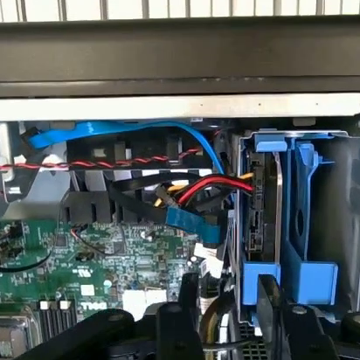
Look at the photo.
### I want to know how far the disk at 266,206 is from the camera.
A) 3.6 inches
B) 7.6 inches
B

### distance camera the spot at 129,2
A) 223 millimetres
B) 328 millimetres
B

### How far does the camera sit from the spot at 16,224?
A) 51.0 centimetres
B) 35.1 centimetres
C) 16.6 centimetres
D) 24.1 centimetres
B

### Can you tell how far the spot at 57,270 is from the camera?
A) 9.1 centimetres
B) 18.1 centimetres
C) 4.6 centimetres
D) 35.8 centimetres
D

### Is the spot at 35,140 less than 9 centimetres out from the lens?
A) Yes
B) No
B

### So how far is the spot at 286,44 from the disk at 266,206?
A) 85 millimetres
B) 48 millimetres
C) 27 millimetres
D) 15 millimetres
A

